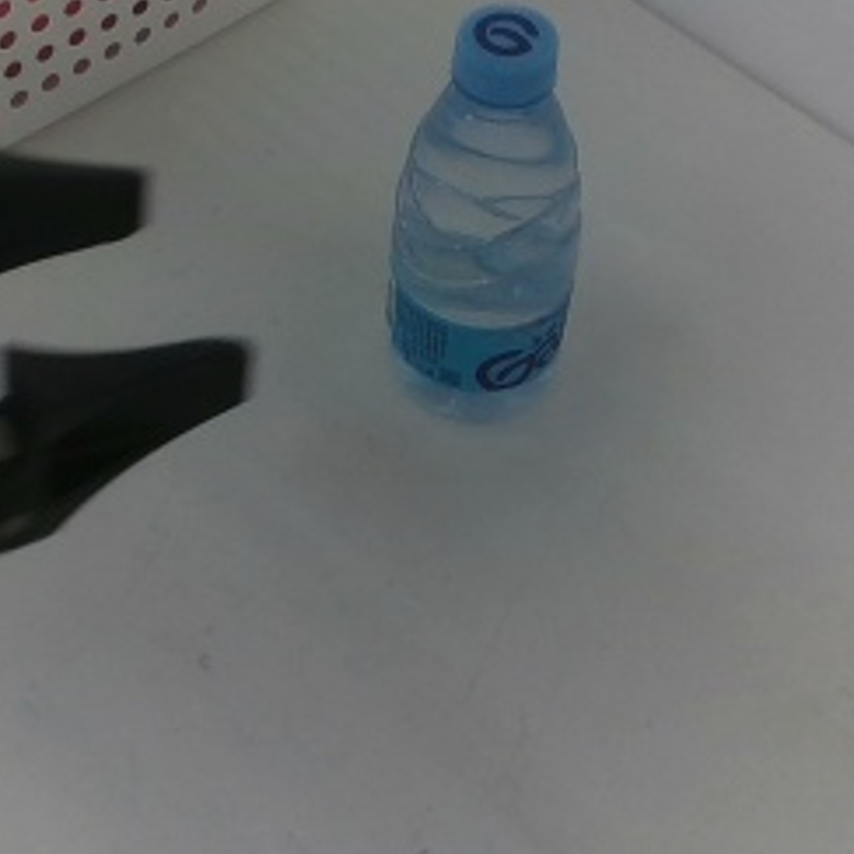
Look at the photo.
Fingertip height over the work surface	0.382m
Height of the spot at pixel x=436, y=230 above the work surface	0.106m
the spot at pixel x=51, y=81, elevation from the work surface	0.030m
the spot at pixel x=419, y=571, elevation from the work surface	0.000m
